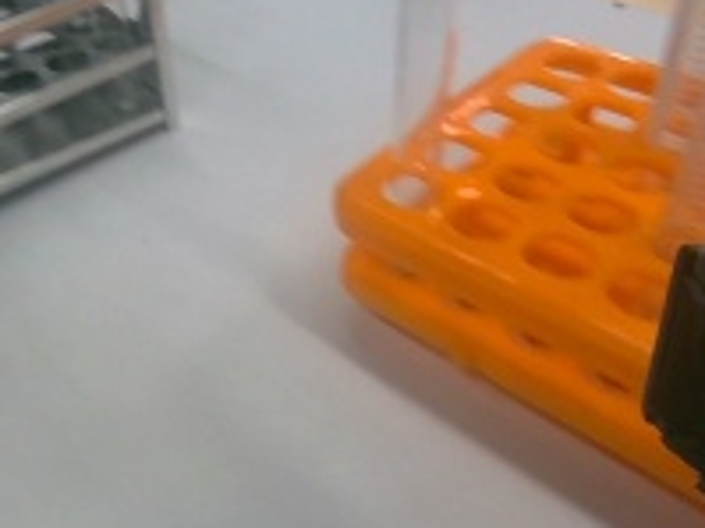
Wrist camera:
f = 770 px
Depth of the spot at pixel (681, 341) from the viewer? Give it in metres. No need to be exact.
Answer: 0.09 metres or so.
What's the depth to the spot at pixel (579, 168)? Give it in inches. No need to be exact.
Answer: It's roughly 9 inches from the lens.
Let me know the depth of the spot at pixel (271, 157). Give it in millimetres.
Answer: About 323 millimetres.
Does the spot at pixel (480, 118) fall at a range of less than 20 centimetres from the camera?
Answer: nope
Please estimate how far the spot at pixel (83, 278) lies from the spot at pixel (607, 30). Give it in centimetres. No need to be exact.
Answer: About 29 centimetres apart.
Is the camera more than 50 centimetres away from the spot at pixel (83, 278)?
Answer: nope
